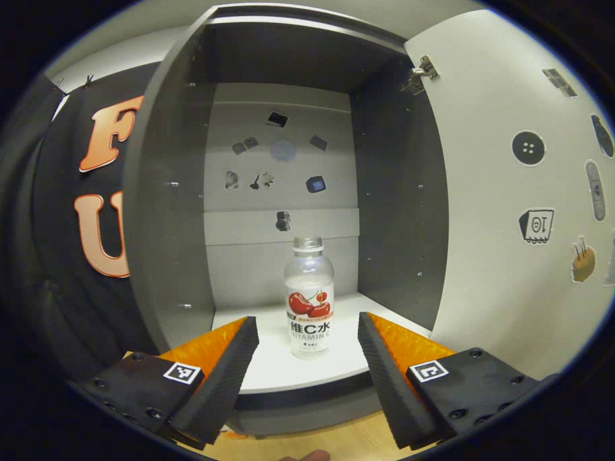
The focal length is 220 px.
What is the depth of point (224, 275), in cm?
43.1
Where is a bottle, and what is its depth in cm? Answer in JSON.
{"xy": [308, 297], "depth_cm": 23.9}
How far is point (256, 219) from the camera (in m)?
0.45
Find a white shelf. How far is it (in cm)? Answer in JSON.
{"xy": [280, 373], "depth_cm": 22.0}
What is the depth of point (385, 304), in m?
0.41
